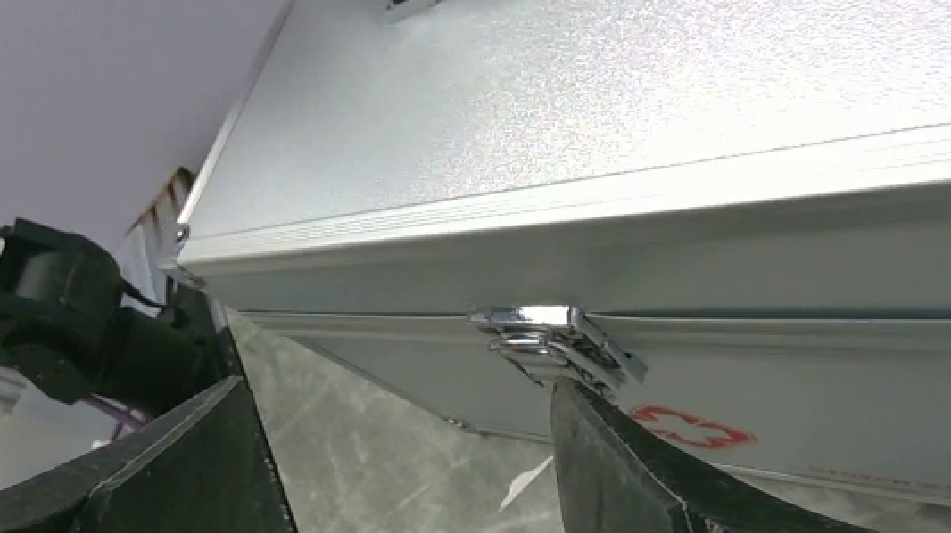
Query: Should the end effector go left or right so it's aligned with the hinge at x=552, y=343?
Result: Hmm, right.
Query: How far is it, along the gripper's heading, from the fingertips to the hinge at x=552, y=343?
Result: Roughly 0.010 meters ahead of the tips.
